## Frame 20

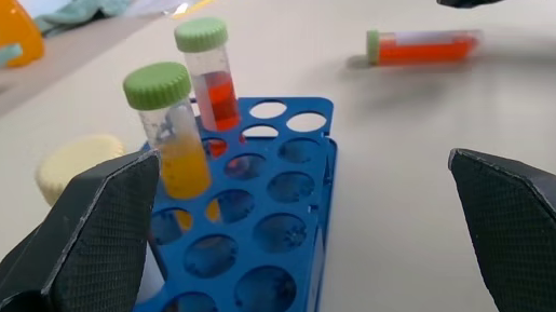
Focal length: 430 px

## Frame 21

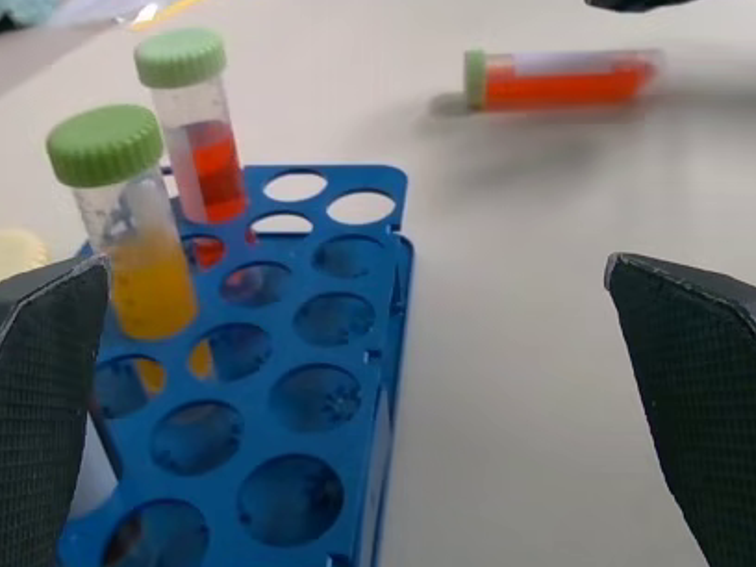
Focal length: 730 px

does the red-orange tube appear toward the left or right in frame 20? right
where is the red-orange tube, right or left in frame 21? right
